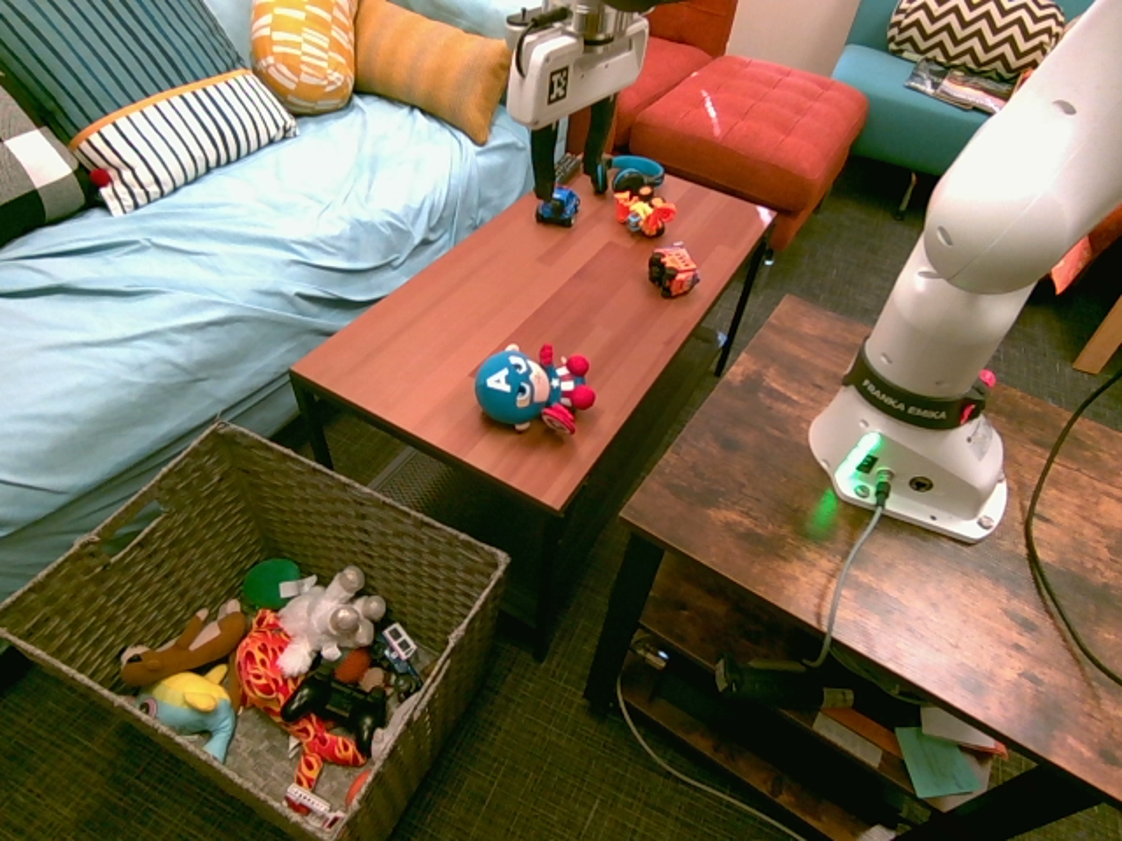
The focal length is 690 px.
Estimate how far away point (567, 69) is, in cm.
66.5
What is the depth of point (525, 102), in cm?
64.9
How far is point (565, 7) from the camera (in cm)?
63.2
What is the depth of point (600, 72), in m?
0.71
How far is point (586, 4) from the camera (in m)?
0.62
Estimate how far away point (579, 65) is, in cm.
67.8
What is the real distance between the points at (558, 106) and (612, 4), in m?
0.14
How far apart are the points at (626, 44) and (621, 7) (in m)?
0.20
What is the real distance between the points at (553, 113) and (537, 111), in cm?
2.7
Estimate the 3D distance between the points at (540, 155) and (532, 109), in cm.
8.0
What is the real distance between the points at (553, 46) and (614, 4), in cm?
10.2
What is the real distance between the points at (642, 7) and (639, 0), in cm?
0.9
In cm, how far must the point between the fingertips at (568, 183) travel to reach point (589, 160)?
4.2
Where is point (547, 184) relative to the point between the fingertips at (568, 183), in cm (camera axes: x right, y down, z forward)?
-2.3, 1.8, -4.6
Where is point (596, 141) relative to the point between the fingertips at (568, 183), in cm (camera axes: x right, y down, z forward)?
3.2, -4.6, -0.8
